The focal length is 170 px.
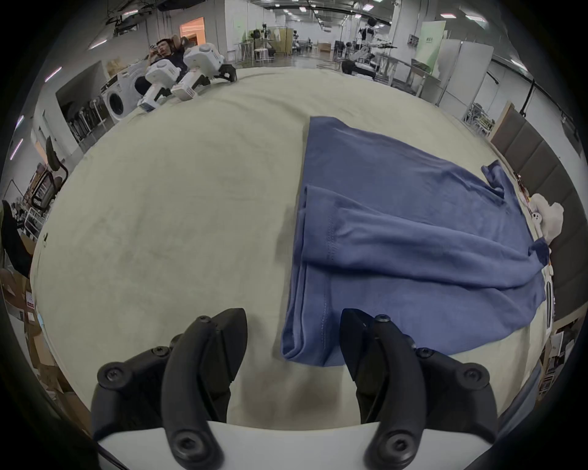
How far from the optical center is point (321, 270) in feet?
0.416

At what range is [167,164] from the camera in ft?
0.539

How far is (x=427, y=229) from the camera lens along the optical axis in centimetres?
13.7

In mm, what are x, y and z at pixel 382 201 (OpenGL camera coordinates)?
(98, 38, -175)

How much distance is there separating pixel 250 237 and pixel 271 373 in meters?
0.093

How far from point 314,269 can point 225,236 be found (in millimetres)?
68

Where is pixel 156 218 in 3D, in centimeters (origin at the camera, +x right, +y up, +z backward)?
(-12.8, 1.6, -12.8)

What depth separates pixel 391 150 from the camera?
0.218 m

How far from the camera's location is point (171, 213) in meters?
0.130

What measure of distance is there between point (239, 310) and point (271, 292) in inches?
0.90

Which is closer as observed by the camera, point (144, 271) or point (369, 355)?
point (369, 355)

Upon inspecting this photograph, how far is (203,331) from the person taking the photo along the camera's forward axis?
75mm

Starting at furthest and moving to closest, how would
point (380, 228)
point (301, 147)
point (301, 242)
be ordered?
1. point (301, 147)
2. point (380, 228)
3. point (301, 242)

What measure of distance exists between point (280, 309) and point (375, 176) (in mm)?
179

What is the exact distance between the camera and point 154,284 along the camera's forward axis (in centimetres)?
10.0

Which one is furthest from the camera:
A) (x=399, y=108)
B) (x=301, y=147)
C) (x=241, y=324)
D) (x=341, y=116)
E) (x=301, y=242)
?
(x=399, y=108)

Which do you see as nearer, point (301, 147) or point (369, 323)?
point (369, 323)

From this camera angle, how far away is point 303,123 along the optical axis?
0.205m

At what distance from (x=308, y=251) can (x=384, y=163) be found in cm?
17.2

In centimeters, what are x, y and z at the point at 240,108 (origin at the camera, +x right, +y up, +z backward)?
(-9.2, 21.6, -23.5)

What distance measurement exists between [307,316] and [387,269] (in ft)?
0.279

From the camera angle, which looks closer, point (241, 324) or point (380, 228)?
point (241, 324)

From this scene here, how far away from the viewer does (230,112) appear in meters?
0.229
